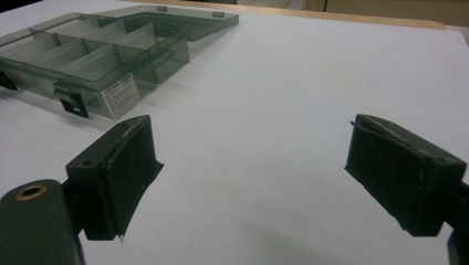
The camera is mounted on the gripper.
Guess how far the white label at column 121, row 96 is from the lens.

Roughly 21.3 cm.

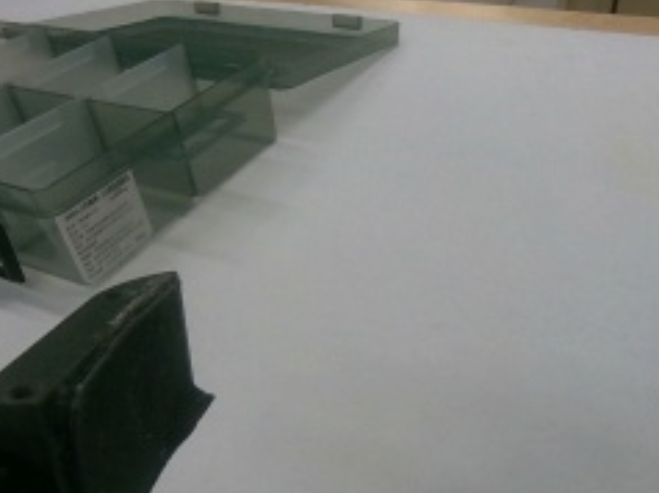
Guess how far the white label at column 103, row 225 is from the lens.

Roughly 21.2 cm.

